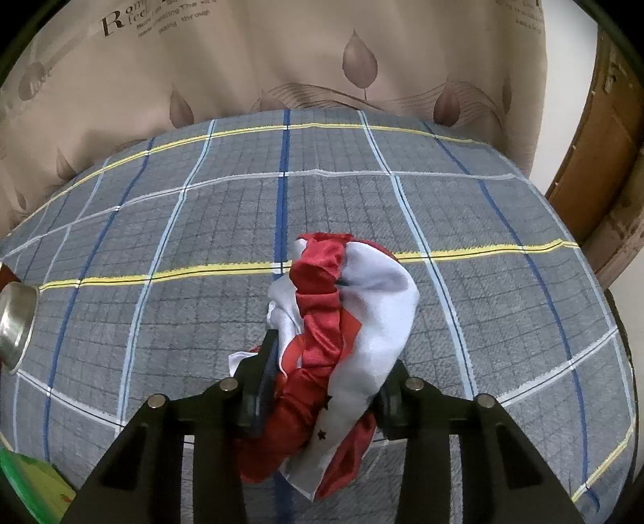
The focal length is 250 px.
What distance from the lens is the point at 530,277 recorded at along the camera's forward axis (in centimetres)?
14.7

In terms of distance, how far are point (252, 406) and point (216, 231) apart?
146 mm

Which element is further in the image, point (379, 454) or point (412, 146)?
point (412, 146)

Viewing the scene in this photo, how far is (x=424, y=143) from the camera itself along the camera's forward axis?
0.888 feet

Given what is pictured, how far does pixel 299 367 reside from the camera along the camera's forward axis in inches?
3.63

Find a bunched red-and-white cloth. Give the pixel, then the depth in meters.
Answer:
[342, 315], 0.095 meters

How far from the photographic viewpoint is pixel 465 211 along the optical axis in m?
0.19

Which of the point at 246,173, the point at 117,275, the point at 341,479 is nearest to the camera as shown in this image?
the point at 341,479

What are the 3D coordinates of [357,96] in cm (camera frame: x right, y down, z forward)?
(5.3, -25.8, 29.5)

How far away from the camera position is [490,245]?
16.8 centimetres

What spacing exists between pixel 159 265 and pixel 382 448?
0.19 m

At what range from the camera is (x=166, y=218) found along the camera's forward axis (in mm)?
193

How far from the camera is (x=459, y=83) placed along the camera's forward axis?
0.26 meters

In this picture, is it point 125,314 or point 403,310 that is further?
point 125,314

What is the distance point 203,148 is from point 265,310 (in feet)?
0.80

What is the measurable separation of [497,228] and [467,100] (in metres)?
0.28

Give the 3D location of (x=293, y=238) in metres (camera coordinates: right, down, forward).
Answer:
(-0.019, -0.024, 0.173)

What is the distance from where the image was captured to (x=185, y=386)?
11.1cm
